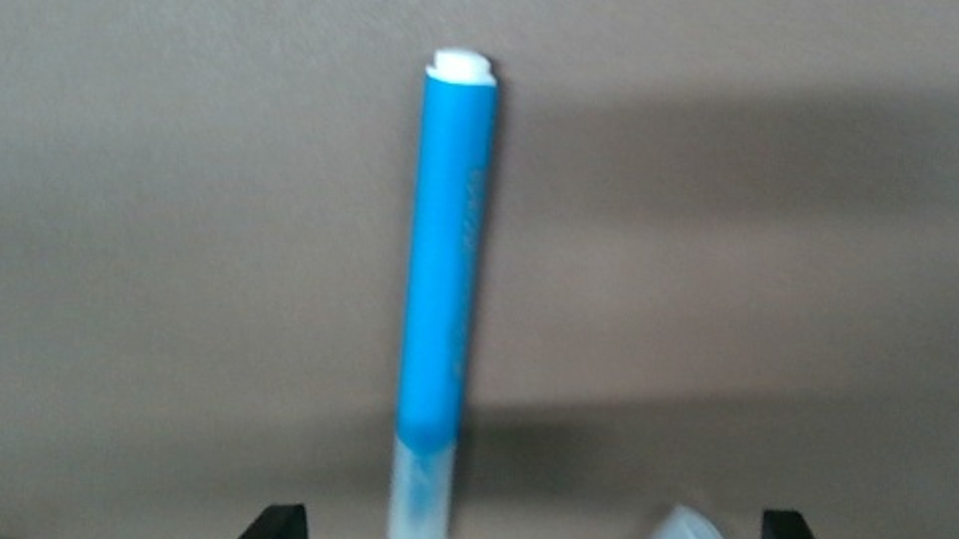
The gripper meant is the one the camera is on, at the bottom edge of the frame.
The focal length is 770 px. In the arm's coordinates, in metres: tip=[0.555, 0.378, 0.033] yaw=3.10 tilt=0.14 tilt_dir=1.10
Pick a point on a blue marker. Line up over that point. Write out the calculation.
Blue marker: pixel (458, 114)
Going straight down, the gripper lands at: (560, 437)
Error right in the picture ~ -0.020 m
Error up in the picture ~ 0.085 m
Picture right, in the arm's axes = (cos(yaw), sin(yaw)) = (cos(3.10), sin(3.10)) = (-0.999, 0.042)
Picture up, in the arm's axes = (-sin(yaw), cos(yaw)) = (-0.042, -0.999)
Move = error right * picture right + error up * picture up = -0.020 * (-0.999, 0.042) + 0.085 * (-0.042, -0.999) = (0.016, -0.086) m
Goal = tip + move = (0.555, 0.378) + (0.016, -0.086) = (0.571, 0.292) m
Length of the move = sqrt(0.016**2 + (-0.086)**2) = 0.087 m
Lined up before moving (within 0.02 m)? 0.087 >= 0.02, so no
